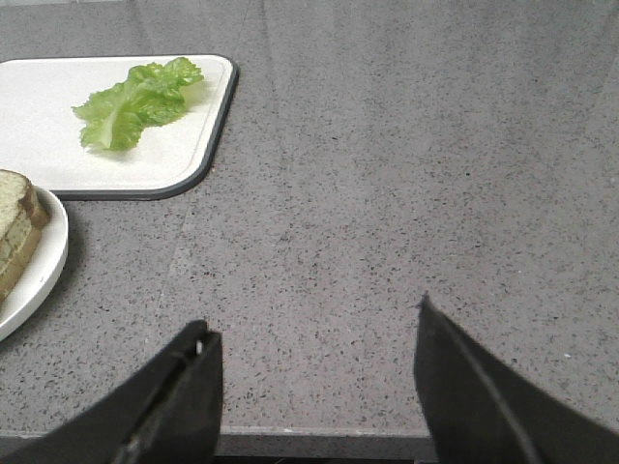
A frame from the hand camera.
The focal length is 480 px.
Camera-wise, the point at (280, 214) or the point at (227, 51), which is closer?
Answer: The point at (280, 214).
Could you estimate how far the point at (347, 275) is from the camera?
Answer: 0.341 meters.
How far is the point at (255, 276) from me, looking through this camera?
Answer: 0.345 meters.
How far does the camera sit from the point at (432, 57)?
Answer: 0.549 meters.
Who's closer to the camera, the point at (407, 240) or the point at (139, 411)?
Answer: The point at (139, 411).
